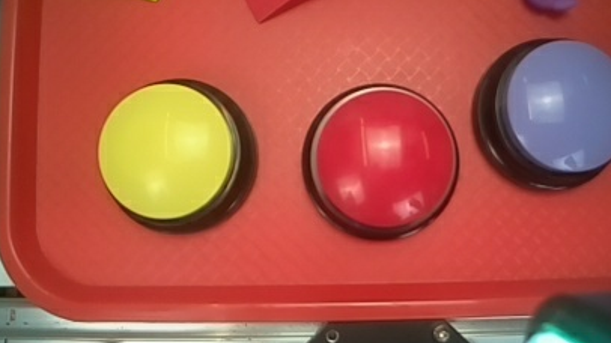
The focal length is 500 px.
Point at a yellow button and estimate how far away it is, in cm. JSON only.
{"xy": [172, 152], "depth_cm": 25.7}
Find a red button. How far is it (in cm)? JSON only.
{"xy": [384, 158], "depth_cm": 25.9}
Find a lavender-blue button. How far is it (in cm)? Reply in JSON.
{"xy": [557, 110], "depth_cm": 26.1}
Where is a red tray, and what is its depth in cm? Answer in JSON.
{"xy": [358, 271], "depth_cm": 28.8}
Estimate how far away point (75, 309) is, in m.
0.275
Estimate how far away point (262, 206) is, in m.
0.288
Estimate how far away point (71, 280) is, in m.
0.286
